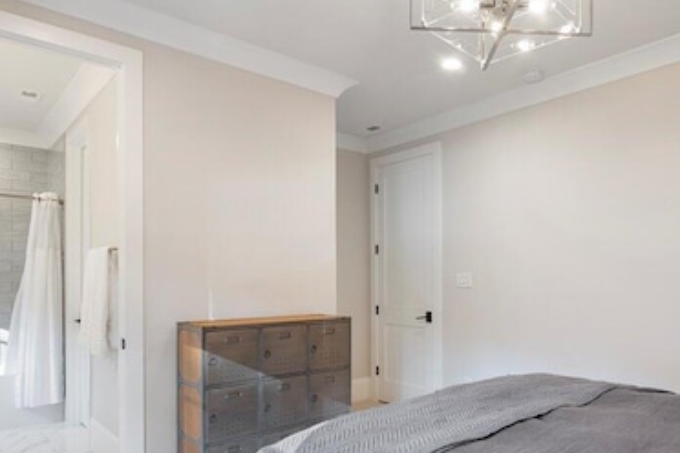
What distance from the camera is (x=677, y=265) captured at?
8.67 feet

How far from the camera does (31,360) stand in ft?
14.6

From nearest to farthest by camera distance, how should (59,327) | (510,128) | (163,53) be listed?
1. (163,53)
2. (510,128)
3. (59,327)

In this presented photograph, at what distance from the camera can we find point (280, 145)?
3.47 metres

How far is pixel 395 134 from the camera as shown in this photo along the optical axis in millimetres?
4771

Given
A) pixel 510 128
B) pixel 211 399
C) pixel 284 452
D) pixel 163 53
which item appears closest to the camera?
pixel 284 452

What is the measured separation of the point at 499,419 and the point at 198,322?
198 cm

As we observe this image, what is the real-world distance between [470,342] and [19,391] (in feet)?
12.1

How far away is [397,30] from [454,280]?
2.03 metres

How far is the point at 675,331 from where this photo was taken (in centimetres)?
260

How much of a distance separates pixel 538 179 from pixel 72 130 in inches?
146

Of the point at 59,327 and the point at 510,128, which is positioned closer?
the point at 510,128

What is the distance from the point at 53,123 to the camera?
4.83m

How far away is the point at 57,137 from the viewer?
5047 millimetres

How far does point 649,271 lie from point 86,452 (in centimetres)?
404

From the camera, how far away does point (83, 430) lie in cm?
431

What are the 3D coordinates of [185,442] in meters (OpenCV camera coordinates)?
(-0.82, 1.19, 2.78)

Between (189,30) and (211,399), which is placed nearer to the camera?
(211,399)

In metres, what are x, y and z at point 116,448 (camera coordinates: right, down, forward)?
(-1.54, 1.58, 3.69)

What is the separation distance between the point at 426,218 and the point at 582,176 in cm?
150

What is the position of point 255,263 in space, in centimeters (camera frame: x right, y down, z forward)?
(-51, 25, 329)

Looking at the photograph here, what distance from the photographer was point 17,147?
5.25m

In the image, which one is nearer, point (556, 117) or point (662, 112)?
point (662, 112)
